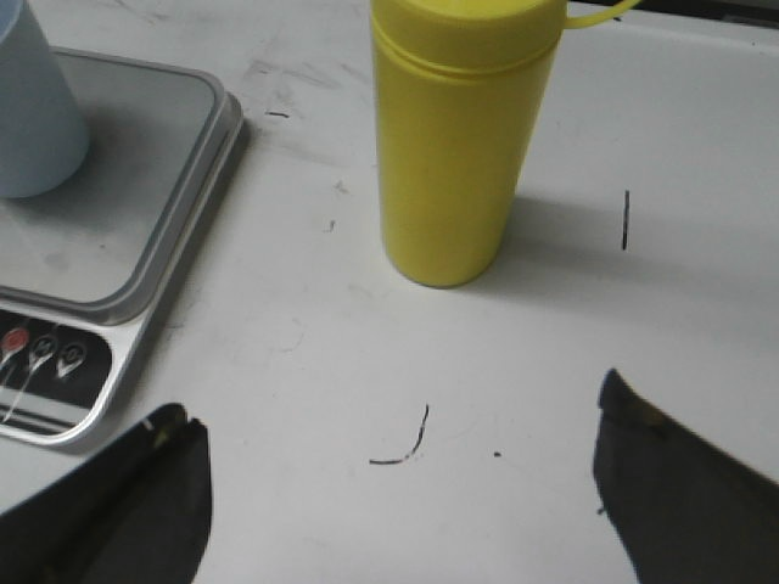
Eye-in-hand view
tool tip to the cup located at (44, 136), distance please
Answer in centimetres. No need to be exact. 23 cm
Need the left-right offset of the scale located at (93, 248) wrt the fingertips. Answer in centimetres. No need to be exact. 14 cm to the left
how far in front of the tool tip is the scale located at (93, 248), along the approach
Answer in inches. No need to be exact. 7 in
